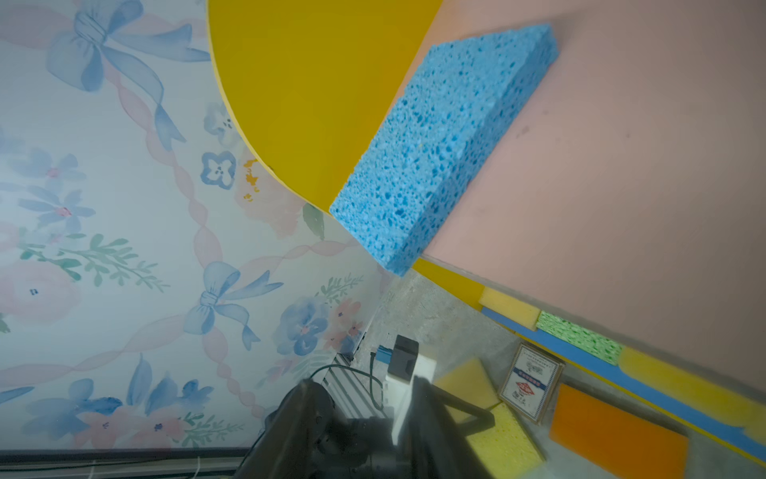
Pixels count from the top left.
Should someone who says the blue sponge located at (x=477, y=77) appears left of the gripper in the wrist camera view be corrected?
yes
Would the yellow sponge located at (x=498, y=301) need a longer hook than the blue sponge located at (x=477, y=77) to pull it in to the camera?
yes
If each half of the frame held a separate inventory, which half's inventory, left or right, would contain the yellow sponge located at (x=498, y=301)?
right
